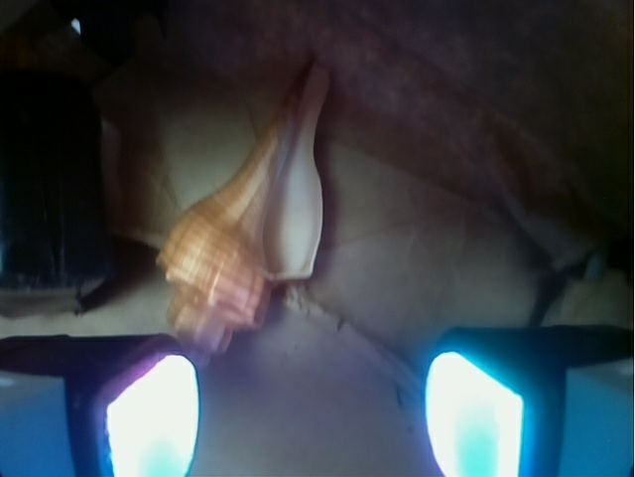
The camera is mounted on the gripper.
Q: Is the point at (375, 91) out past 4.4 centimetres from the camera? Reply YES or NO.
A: YES
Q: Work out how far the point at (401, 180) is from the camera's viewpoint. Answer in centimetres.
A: 9.9 centimetres
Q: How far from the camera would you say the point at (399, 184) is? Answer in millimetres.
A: 99 millimetres
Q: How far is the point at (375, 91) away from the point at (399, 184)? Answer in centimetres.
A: 2.8 centimetres
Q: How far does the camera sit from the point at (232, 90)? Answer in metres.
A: 0.099 metres
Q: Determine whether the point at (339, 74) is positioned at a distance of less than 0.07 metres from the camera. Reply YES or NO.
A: NO
